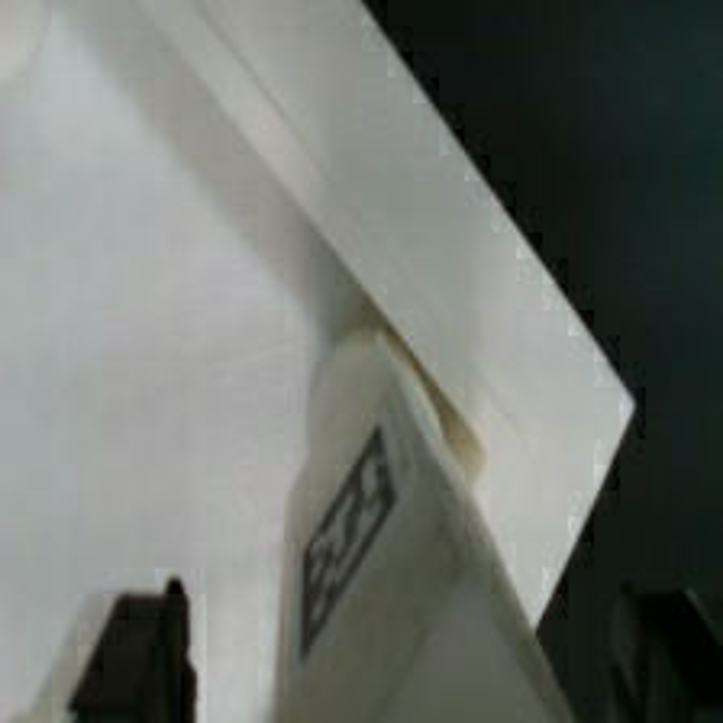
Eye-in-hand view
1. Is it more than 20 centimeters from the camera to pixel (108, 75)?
no
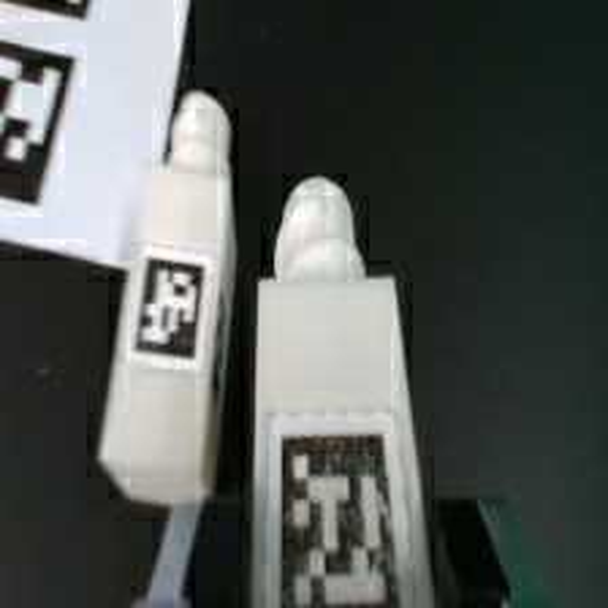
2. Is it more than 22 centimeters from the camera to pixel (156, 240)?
no
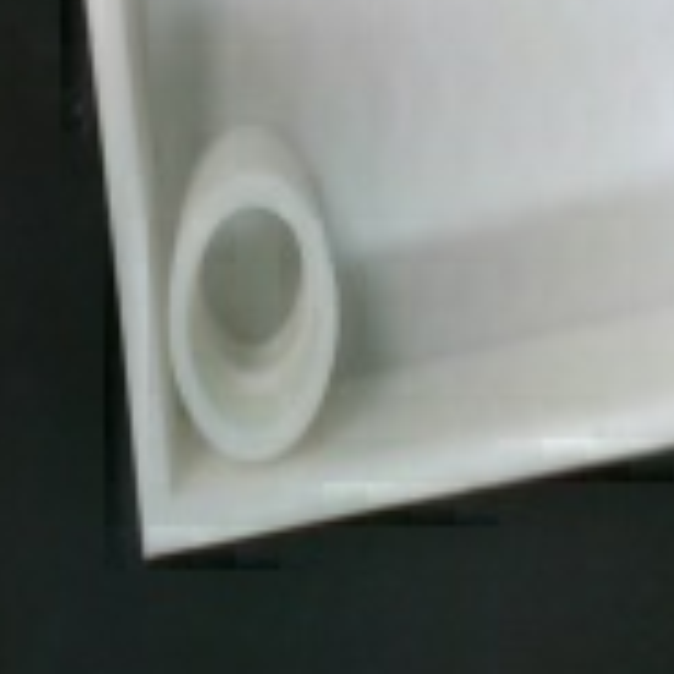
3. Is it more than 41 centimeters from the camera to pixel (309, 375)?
no
